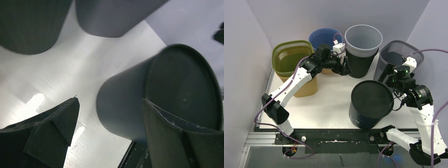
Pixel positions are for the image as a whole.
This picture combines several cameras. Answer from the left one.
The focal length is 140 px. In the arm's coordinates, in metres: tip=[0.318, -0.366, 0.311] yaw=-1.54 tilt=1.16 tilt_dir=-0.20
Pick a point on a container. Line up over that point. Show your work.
Container: pixel (109, 101)
Where the gripper would land: (68, 108)
Offset right in the picture ≈ 0.091 m
Offset up in the picture ≈ 0.019 m
Picture right, in the arm's axes = (cos(yaw), sin(yaw)) = (cos(-1.54), sin(-1.54)) = (0.031, -1.000)
Picture up, in the arm's axes = (-sin(yaw), cos(yaw)) = (1.000, 0.031)
Move = offset right · picture right + offset up · picture up = 0.091 · (0.031, -1.000) + 0.019 · (1.000, 0.031) = (0.022, -0.090) m
New position = tip + move = (0.318, -0.366) + (0.022, -0.090) = (0.340, -0.456) m
Distance to move = √(0.022² + (-0.090)²) = 0.093 m
Lined up to begin with (within 0.02 m)? 0.093 ≥ 0.02, so no
